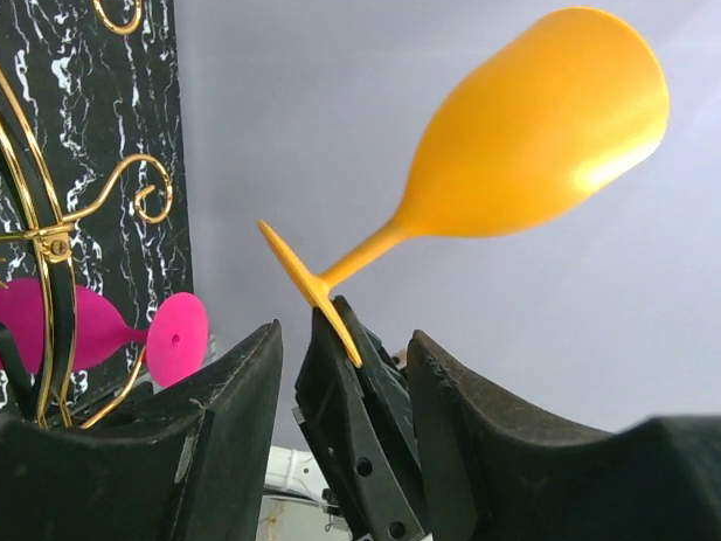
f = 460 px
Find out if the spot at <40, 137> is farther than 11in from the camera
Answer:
Yep.
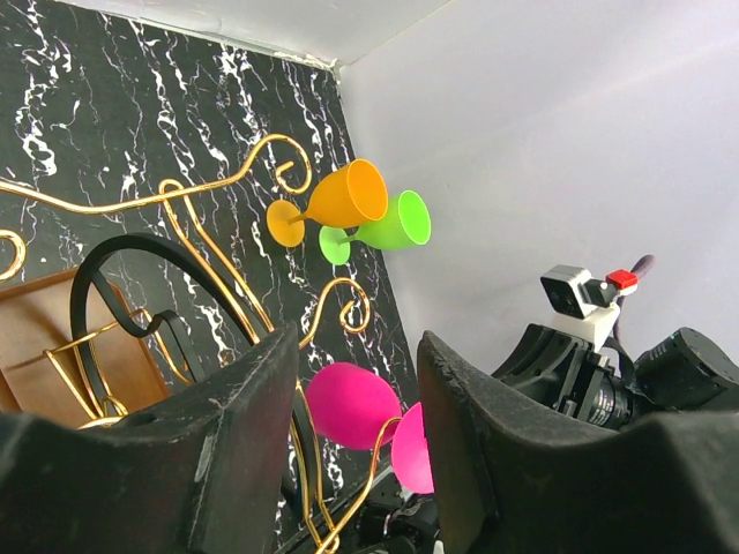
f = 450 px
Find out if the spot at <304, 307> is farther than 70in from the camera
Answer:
Nope.
